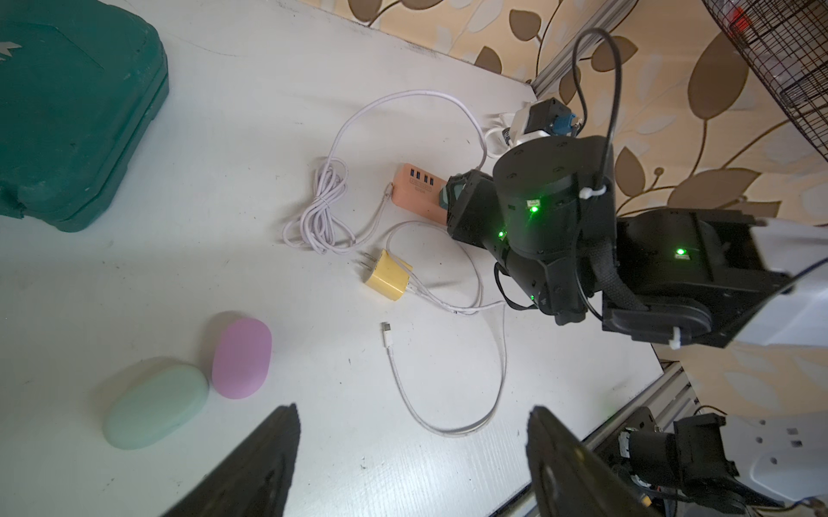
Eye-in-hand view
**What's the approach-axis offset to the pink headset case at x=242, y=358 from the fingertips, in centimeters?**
about 11.3 cm

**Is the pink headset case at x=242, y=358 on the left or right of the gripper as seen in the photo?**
left

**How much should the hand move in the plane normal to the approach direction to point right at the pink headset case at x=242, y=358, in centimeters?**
13.9 cm to the left, then 8.6 cm down

